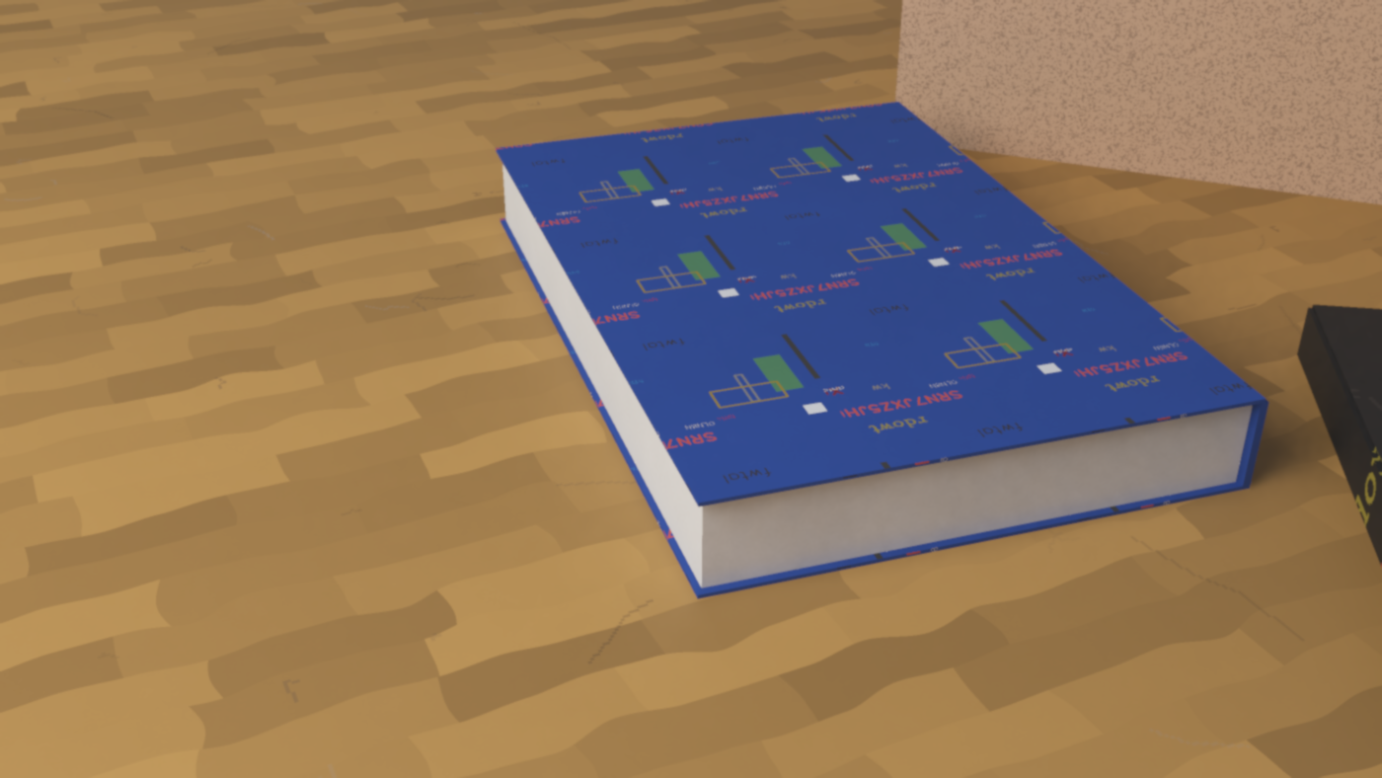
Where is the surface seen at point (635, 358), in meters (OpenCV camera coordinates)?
(-0.013, -0.007, 0.355)

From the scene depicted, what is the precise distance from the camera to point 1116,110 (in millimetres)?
502

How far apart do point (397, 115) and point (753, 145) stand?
0.498 feet

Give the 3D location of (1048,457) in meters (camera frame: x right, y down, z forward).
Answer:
(0.076, 0.015, 0.332)

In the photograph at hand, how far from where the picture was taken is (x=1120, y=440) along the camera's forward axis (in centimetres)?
33.6

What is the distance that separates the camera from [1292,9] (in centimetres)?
47.0

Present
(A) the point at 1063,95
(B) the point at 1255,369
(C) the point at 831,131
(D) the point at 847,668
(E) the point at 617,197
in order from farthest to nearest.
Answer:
(A) the point at 1063,95 > (C) the point at 831,131 > (E) the point at 617,197 > (B) the point at 1255,369 > (D) the point at 847,668

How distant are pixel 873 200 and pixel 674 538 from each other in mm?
139

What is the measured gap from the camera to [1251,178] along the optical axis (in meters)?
0.498

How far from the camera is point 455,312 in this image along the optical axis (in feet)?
1.392

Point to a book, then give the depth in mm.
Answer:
(856, 346), 360 mm

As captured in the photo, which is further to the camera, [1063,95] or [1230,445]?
[1063,95]

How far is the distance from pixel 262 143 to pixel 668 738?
0.318m

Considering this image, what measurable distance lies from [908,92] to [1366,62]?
0.141 metres

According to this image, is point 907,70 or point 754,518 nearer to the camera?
point 754,518

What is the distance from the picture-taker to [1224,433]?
34.5 centimetres

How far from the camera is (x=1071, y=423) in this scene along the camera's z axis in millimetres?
332

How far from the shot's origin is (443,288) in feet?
1.432
